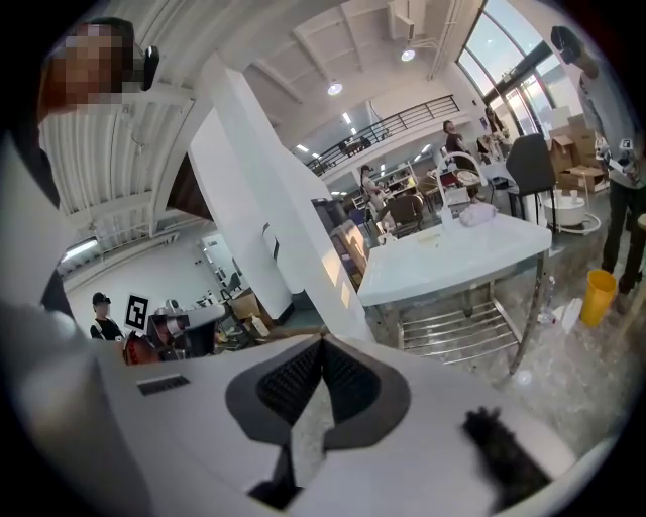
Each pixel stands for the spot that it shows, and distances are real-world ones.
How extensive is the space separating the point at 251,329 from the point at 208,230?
3484 mm

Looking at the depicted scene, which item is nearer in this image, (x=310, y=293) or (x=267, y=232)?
(x=310, y=293)

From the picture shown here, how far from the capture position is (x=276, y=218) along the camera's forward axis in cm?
83.0

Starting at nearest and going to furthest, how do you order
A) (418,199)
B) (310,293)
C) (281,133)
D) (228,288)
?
(310,293), (418,199), (228,288), (281,133)

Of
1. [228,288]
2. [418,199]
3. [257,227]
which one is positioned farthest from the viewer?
[228,288]

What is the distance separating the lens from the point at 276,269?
5.593 ft

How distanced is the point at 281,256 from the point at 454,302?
5.077 ft

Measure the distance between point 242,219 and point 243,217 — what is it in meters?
0.029

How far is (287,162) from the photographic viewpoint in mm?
866

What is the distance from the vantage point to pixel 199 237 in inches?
132.25

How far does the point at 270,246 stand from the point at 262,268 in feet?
0.810

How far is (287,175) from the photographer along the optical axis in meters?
0.808

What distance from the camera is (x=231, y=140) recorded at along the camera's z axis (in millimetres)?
726

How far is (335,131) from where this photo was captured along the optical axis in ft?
17.126

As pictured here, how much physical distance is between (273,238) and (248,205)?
537 mm

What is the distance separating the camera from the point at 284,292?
5.703 ft

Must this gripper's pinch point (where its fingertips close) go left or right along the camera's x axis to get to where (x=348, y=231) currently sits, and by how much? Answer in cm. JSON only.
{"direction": "right", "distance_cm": 22.8}

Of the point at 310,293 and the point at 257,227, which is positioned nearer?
the point at 310,293

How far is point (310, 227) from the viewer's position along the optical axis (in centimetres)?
84.7

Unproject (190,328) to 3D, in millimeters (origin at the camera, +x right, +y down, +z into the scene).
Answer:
(-224, 119, 189)

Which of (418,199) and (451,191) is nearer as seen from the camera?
(418,199)

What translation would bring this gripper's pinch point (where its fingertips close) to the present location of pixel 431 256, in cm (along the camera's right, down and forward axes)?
(42.0, -5.4, 41.7)

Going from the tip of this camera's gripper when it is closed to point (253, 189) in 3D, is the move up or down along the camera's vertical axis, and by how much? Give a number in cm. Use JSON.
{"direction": "up", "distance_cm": 45.3}

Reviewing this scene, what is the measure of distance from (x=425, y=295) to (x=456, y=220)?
0.540 meters

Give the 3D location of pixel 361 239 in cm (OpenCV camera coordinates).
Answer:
(42.1, -20.0, 172.2)

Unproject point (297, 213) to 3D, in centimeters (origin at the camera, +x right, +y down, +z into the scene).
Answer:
(-14.8, -23.0, 77.8)

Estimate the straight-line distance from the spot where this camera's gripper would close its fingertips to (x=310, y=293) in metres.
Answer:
0.866
